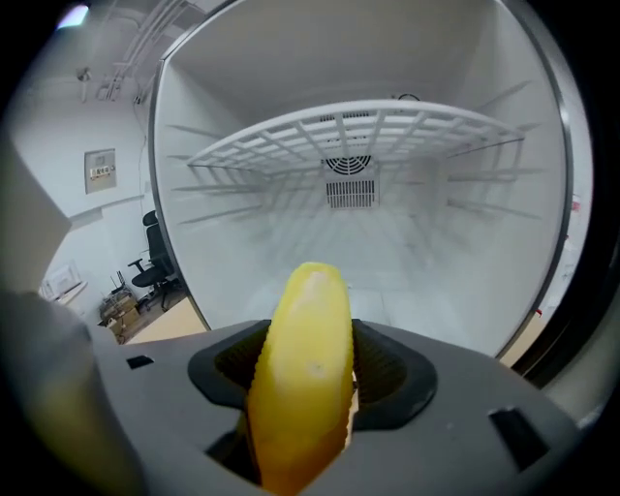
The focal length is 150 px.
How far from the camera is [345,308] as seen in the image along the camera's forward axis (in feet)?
0.337

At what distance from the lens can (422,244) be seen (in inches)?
9.31

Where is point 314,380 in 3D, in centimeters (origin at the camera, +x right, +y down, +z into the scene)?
(0.2, 8.0, 7.1)

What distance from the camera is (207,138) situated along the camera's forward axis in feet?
0.486

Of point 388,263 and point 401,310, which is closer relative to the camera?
point 401,310

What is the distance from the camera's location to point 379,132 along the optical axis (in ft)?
0.380

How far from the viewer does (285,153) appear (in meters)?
0.179

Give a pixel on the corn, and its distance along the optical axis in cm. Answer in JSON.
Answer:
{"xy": [306, 358], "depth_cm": 7.8}

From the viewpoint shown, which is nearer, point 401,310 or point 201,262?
point 201,262

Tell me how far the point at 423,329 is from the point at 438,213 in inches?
7.64

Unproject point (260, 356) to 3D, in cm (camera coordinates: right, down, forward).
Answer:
(-3.6, 7.6, 8.6)

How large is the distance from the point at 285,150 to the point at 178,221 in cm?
15.5

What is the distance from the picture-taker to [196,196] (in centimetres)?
15.0

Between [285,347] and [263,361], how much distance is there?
0.068 ft

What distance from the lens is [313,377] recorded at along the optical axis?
72 millimetres

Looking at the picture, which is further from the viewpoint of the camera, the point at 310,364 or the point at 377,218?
the point at 377,218

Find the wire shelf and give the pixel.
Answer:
[358,137]

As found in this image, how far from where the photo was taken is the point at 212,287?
0.179 meters

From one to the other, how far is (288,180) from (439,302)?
1.170ft
